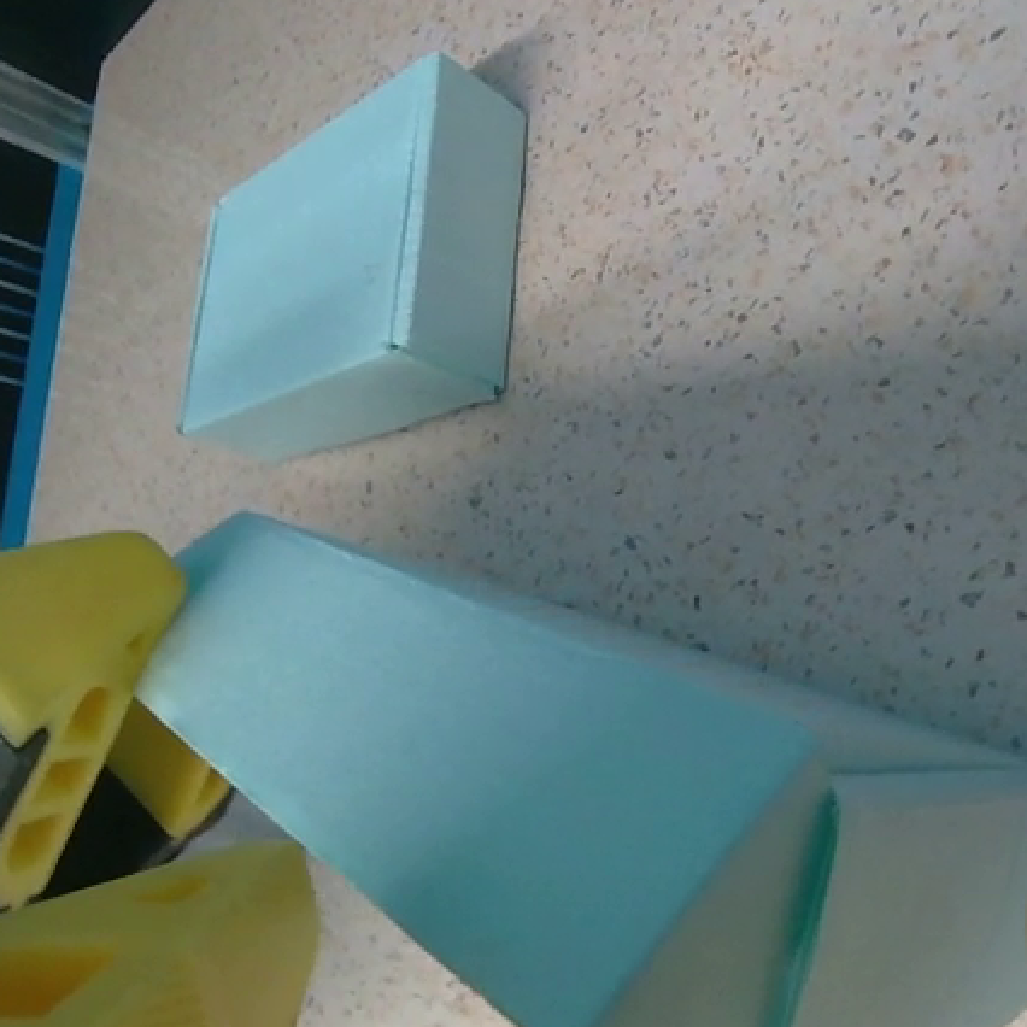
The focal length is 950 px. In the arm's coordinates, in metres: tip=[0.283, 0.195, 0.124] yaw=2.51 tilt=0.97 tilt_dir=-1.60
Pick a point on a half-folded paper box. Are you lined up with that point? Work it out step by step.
Half-folded paper box: at (509, 794)
Spot straight below the gripper: (670, 888)
Gap right in the image ≈ -0.024 m
Gap up in the image ≈ 0.009 m
Image right, in the arm's axes = (cos(yaw), sin(yaw)) = (cos(2.51), sin(2.51)) = (-0.807, 0.590)
Image up, in the arm's axes = (-sin(yaw), cos(yaw)) = (-0.590, -0.807)
Move = gap right × image right + gap up × image up = -0.024 × (-0.807, 0.590) + 0.009 × (-0.590, -0.807) = (0.014, -0.021) m
New position = tip + move = (0.283, 0.195) + (0.014, -0.021) = (0.297, 0.174) m
Distance to move = √(0.014² + (-0.021)²) = 0.025 m
Lined up (within 0.02 m)? 0.025 ≥ 0.02, so no
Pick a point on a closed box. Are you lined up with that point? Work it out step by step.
Closed box: at (341, 251)
Spot straight below the gripper: (670, 888)
Gap right in the image ≈ -0.190 m
Gap up in the image ≈ 0.185 m
Image right, in the arm's axes = (cos(yaw), sin(yaw)) = (cos(2.51), sin(2.51)) = (-0.807, 0.590)
Image up, in the arm's axes = (-sin(yaw), cos(yaw)) = (-0.590, -0.807)
Move = gap right × image right + gap up × image up = -0.190 × (-0.807, 0.590) + 0.185 × (-0.590, -0.807) = (0.044, -0.261) m
New position = tip + move = (0.283, 0.195) + (0.044, -0.261) = (0.327, -0.066) m
Distance to move = √(0.044² + (-0.261)²) = 0.265 m
Lined up (within 0.02 m)? 0.265 ≥ 0.02, so no
